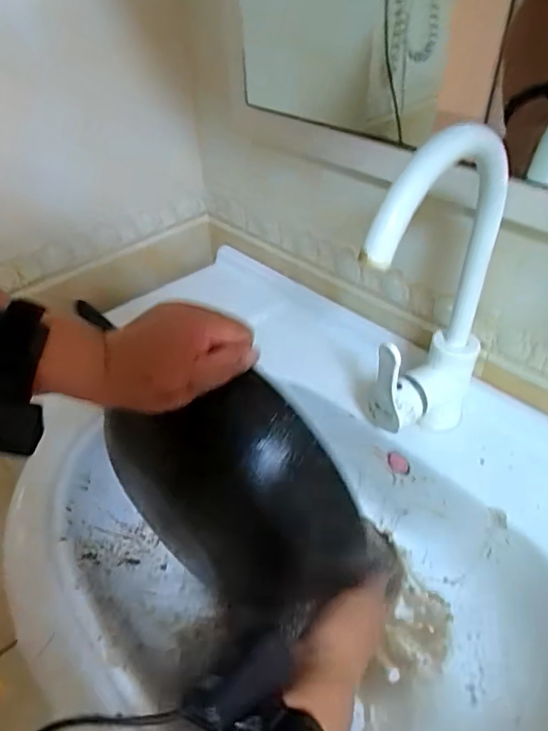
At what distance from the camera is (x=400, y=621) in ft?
1.735

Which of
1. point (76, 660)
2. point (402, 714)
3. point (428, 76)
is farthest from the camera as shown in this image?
point (428, 76)

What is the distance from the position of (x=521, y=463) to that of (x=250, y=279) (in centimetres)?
44.5

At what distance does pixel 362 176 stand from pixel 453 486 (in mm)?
346

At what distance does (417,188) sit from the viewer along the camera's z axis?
30.4 cm

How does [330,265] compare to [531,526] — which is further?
[330,265]

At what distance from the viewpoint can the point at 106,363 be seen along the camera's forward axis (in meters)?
0.355

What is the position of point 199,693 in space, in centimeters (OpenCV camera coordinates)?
(-4.3, 18.8, 29.2)

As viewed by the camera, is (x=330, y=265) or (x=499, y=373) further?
(x=330, y=265)

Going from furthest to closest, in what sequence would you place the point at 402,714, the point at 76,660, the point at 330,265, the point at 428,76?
the point at 428,76
the point at 330,265
the point at 402,714
the point at 76,660

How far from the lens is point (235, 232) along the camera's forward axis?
0.796 meters

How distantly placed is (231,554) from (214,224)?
53.2 centimetres

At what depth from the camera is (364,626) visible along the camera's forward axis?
37.9 centimetres

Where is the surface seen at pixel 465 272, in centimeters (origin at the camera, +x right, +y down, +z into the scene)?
(17.1, -8.4, 45.8)

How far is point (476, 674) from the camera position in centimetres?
47.8

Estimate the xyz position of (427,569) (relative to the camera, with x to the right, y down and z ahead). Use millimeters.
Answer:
(172, 230, 574)

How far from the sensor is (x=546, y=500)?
498 millimetres

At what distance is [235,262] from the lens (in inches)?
31.60

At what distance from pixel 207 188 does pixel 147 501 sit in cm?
48.6

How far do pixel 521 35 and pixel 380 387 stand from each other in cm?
102.1

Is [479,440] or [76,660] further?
[479,440]

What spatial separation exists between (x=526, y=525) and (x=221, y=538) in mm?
289

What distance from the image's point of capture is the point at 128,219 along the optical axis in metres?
0.762
